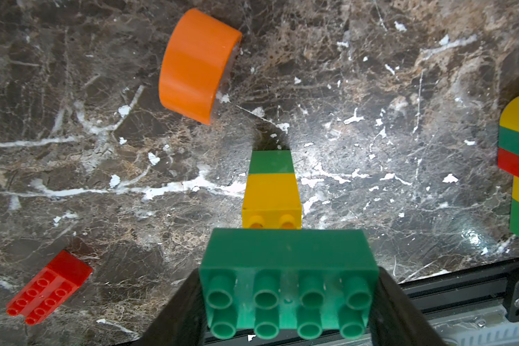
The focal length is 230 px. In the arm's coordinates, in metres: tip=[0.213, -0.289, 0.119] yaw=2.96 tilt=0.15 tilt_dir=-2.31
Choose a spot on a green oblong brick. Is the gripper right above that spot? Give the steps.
Green oblong brick: at (286, 280)
Going straight down, the gripper lands at: (285, 281)
Offset right in the image ~ 0.000 m
Offset up in the image ~ 0.012 m
Image right, in the arm's axes = (cos(yaw), sin(yaw)) = (cos(2.96), sin(2.96)) = (-0.984, 0.181)
Image up, in the arm's axes = (-sin(yaw), cos(yaw)) = (-0.181, -0.984)
Move = offset right * image right + offset up * image up = 0.000 * (-0.984, 0.181) + 0.012 * (-0.181, -0.984) = (-0.002, -0.012) m
Target = tip + move = (0.213, -0.289) + (-0.002, -0.012) = (0.211, -0.301) m
Distance to move = sqrt((-0.002)**2 + (-0.012)**2) = 0.012 m
Lined up (within 0.02 m)? 0.012 < 0.02, so yes
